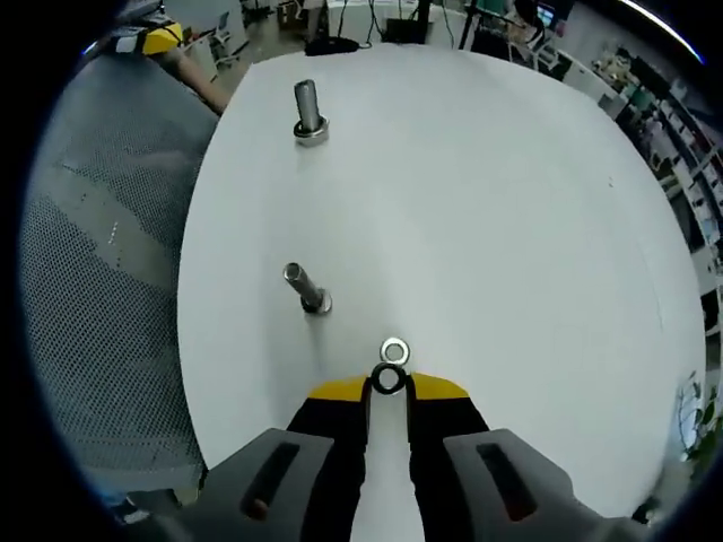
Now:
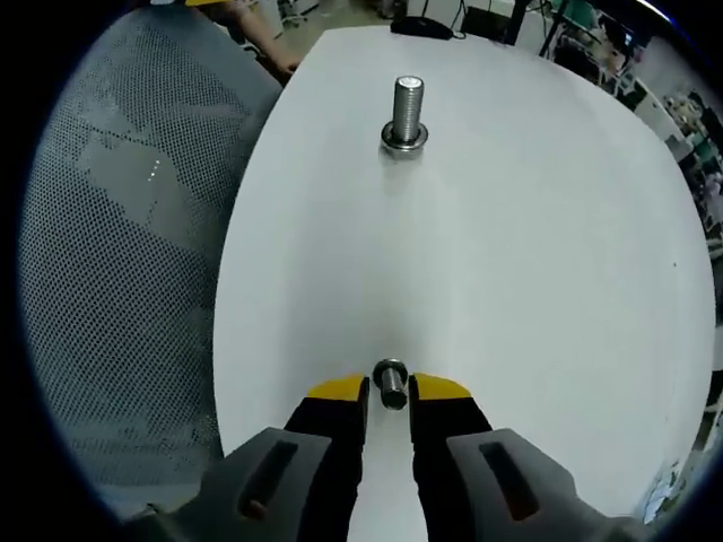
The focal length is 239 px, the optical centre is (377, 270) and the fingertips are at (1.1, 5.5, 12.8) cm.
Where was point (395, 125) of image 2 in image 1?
[302, 119]
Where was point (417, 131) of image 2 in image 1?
[319, 119]
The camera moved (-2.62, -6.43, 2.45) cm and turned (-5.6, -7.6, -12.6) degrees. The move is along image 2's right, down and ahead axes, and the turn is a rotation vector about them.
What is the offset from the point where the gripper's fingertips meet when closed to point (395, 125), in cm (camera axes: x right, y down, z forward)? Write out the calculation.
Same point in image 1: (302, 119)
Lens distortion: too large to triangulate
Depth by eye: about 15.4 cm
Right of the camera: about 1.4 cm
Down from the camera: about -10.8 cm
Offset = (right, down, depth) - fingertips = (1.4, -10.8, 15.4) - (1.1, 5.5, 12.8) = (0.3, -16.3, 2.6) cm
Between the fingers? no
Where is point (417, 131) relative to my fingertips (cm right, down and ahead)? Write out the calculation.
Same point in image 1: (319, 119)
Lens distortion: too large to triangulate
Depth by eye: about 15.8 cm
Right of the camera: about 3.0 cm
Down from the camera: about -10.6 cm
Offset = (right, down, depth) - fingertips = (3.0, -10.6, 15.8) - (1.1, 5.5, 12.8) = (1.9, -16.1, 3.0) cm
Between the fingers? no
